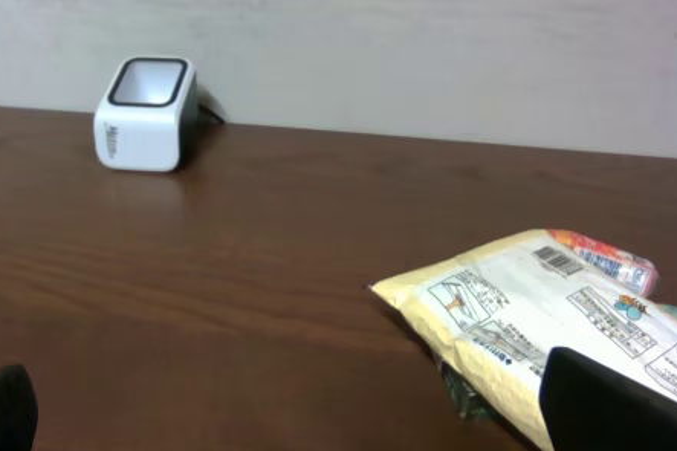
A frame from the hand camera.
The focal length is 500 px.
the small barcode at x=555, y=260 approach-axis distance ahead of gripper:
7.5 inches
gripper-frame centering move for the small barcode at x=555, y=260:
right 6.5 inches, down 2.9 inches
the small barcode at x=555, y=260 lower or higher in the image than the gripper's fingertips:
higher
